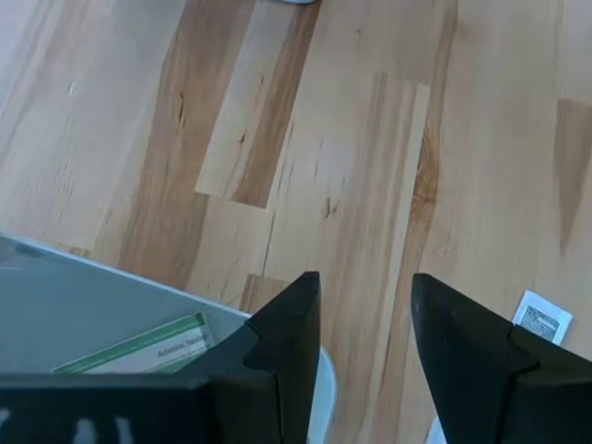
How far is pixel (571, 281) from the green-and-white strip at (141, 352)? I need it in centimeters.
~26.0 centimeters

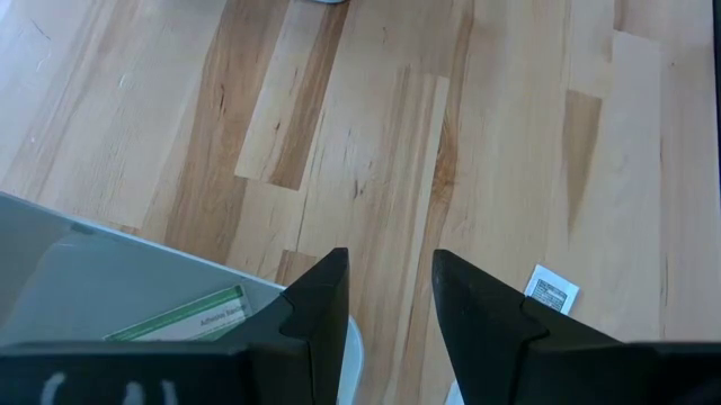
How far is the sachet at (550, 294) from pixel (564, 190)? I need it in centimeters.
~7.7 centimeters

